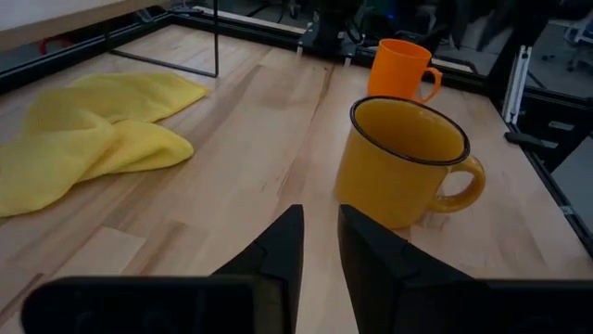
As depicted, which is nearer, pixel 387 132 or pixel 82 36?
pixel 387 132

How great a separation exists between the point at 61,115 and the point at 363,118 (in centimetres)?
29.9

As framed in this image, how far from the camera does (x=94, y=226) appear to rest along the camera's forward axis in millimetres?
262

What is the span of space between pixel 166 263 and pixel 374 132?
0.241 meters

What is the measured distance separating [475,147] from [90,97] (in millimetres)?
542

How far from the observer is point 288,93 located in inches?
20.18

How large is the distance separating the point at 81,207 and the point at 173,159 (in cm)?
9.6

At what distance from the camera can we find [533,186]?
0.409 meters

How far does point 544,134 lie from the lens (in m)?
0.642

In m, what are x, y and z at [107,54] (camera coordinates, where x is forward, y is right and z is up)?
(0.533, -0.342, 0.208)

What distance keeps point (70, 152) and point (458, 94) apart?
0.664m

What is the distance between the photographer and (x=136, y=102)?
0.401m

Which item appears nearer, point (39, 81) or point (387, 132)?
point (387, 132)

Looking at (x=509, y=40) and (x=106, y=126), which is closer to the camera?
(x=106, y=126)

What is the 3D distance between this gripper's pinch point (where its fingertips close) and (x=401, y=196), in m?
0.185

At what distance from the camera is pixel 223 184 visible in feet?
1.070

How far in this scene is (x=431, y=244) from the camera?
305mm

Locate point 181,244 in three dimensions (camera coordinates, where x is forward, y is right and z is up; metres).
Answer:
(0.263, -0.103, -0.065)

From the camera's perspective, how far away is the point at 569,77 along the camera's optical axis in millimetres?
3427

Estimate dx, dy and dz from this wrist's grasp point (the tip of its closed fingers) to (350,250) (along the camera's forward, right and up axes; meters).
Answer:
(-0.021, 0.005, -0.005)

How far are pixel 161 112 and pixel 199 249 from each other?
0.742ft

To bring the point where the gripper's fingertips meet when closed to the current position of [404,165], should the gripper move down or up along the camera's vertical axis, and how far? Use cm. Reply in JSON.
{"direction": "up", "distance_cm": 2.3}

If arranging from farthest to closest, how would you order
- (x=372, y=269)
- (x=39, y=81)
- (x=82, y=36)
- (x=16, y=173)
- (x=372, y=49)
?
(x=372, y=49), (x=82, y=36), (x=39, y=81), (x=16, y=173), (x=372, y=269)

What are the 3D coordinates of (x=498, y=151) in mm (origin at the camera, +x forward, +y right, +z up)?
(468, 315, 30)

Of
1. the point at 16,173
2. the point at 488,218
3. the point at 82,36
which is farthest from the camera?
the point at 82,36

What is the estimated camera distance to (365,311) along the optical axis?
0.257 ft

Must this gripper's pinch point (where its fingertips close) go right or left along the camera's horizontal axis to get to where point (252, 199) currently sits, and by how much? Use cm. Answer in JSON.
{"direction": "left", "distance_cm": 5.8}
